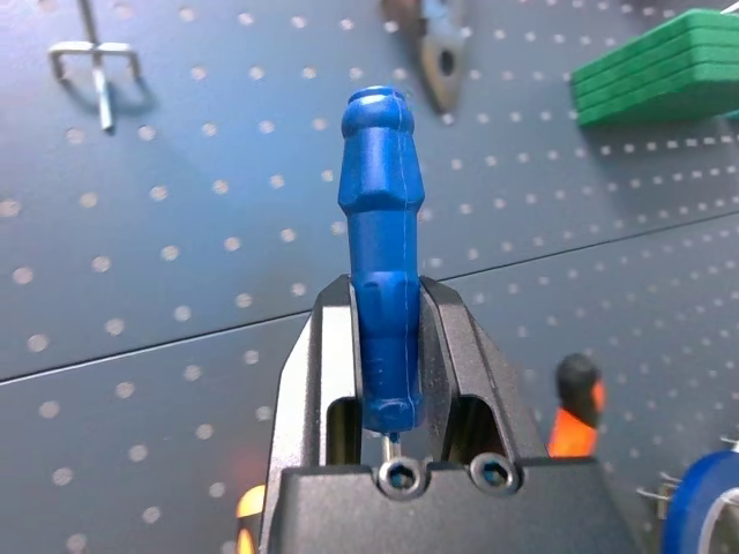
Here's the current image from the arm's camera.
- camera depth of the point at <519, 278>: 10 inches
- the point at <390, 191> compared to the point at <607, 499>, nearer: the point at <607, 499>
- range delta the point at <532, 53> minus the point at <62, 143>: 4 inches
